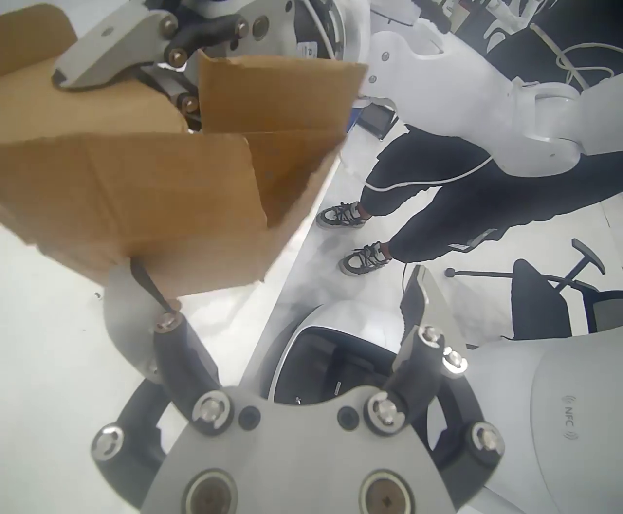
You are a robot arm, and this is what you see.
Question: Of the office chair near 544,302 and the spot at 218,330, which one is farther from the camera?
Answer: The office chair near 544,302.

Question: From the camera, how far is the spot at 452,401? A rough figure will do. Write numbers in words.
Answer: Seventy-six millimetres.

Question: Which is nearer to us in this shot, the spot at 288,247 or the spot at 530,329?
Answer: The spot at 288,247.

Question: How much distance separates the camera from the spot at 360,22? A rough figure will do. Write numbers in words.
Answer: One hundred fifty-five millimetres.

Question: For the spot at 525,270 and the spot at 157,371, whose distance to the camera is larger?
Answer: The spot at 525,270.

